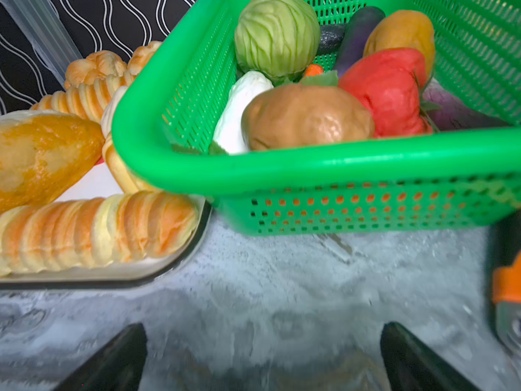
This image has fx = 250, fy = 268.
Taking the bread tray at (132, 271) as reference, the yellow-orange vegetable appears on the right side in the photo.
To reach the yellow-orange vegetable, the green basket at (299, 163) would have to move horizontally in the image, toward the right.
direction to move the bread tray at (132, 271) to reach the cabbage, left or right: right
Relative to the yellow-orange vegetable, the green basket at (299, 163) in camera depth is closer.
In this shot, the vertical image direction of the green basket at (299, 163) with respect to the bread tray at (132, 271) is up.
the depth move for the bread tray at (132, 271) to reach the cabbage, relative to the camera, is farther
